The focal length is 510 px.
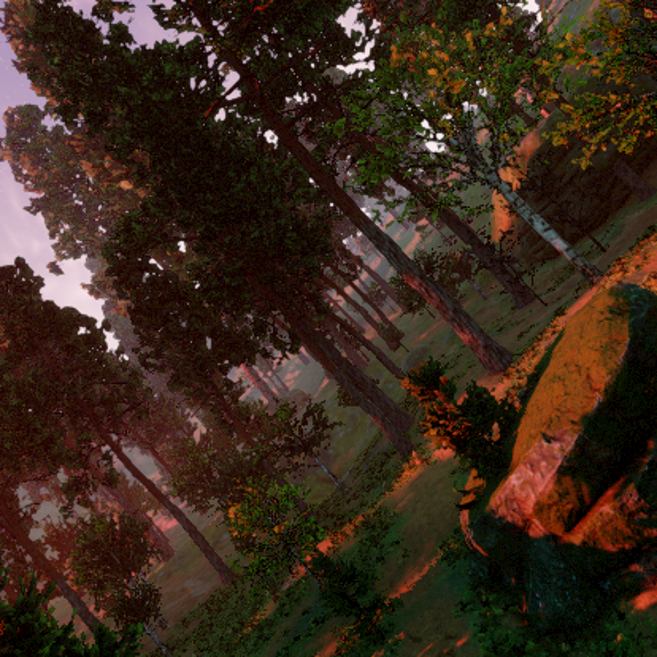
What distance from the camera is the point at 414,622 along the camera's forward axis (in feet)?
55.5

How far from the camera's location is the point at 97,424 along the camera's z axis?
35.2 m

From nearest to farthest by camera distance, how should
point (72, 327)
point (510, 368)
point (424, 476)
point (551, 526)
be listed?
point (551, 526) < point (424, 476) < point (510, 368) < point (72, 327)

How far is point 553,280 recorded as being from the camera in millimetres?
36584

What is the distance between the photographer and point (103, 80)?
1221 inches

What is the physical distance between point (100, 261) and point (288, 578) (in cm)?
4967

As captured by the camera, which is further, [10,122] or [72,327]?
[10,122]

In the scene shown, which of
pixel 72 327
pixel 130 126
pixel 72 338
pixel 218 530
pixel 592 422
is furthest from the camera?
pixel 218 530

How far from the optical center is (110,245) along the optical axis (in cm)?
3293

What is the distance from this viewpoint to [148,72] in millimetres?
28852

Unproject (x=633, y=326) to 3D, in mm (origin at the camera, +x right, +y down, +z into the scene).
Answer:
(6706, -21, 12504)

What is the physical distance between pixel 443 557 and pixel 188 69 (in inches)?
1106

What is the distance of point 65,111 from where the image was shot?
3140 centimetres

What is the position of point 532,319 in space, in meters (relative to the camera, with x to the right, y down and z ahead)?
(11.72, -0.44, 32.05)

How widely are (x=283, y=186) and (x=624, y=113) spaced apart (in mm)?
19312

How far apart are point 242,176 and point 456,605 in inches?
910

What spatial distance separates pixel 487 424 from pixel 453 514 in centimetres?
696

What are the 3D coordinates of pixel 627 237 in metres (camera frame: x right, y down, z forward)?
(16.17, -4.96, 30.90)

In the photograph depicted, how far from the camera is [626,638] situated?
11.7 metres

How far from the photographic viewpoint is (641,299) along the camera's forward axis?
43.8ft

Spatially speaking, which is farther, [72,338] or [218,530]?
[218,530]

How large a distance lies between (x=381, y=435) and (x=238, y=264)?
15.8 metres

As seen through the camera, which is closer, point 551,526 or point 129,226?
point 551,526
